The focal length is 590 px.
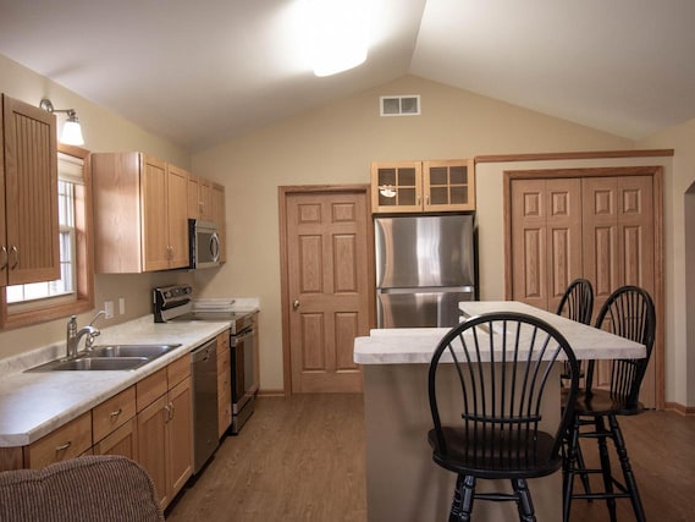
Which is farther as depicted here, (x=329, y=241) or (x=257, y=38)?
(x=329, y=241)

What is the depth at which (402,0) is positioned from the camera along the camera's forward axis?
3709 millimetres

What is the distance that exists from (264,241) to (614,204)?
307cm

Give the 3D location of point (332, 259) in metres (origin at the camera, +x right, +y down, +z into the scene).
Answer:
(-0.14, -0.01, 5.64)

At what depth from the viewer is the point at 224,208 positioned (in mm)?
5525

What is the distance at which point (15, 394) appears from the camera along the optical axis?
7.47 feet

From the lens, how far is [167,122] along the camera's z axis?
175 inches

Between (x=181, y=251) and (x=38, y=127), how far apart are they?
1.91 meters

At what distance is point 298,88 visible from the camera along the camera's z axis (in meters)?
4.79

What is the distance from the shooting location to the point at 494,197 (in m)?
4.91

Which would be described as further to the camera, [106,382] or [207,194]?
[207,194]

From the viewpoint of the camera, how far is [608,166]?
489 cm

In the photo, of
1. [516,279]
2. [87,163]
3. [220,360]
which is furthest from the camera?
[516,279]

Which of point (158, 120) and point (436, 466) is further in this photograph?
point (158, 120)

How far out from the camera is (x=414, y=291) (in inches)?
193

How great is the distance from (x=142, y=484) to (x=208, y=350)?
2.30 metres

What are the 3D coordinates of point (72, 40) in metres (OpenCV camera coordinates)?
(-1.29, -1.03, 2.75)

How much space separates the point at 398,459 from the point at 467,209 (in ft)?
10.1

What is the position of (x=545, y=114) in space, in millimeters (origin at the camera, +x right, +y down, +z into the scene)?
(1803, -1337, 5435)

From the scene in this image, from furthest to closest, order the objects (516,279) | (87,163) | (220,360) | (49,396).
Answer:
(516,279) > (220,360) > (87,163) > (49,396)

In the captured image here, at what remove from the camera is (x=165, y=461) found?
116 inches

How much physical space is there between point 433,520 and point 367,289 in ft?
11.3

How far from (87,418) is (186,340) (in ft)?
4.53
